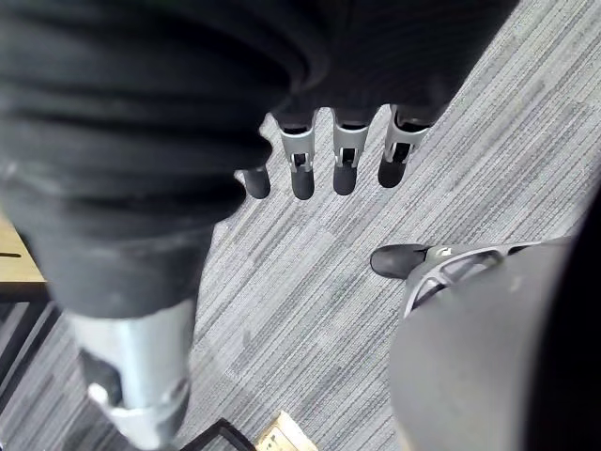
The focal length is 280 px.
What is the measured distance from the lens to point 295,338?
625mm

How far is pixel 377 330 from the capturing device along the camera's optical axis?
22.66 inches

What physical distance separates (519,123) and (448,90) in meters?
0.629

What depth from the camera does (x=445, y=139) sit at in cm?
57.9

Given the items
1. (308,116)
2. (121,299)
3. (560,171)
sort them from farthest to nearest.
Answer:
(560,171)
(308,116)
(121,299)

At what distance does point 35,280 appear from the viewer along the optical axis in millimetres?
784

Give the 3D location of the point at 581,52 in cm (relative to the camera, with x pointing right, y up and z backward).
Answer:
(55.4, 35.5, -52.6)

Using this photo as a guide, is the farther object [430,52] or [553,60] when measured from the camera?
[553,60]

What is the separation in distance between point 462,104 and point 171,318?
0.693m

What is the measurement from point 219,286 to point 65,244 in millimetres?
671

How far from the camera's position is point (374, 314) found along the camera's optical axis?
581 millimetres

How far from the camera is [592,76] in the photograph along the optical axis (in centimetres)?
51.8

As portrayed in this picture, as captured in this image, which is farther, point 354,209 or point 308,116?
point 354,209

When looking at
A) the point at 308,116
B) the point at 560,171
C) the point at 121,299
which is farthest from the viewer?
the point at 560,171

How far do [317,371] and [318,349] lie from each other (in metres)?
0.044

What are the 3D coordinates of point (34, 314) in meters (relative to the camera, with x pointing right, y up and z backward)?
(-0.819, -0.245, -0.886)

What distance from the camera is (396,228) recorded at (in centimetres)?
58.7

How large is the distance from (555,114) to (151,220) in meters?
0.741

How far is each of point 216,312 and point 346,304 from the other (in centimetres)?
31.5

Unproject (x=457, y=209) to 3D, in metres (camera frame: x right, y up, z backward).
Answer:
(0.322, 0.054, -0.558)

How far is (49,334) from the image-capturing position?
0.854 meters

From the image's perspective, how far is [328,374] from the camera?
23.43 inches

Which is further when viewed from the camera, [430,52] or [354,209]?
[354,209]
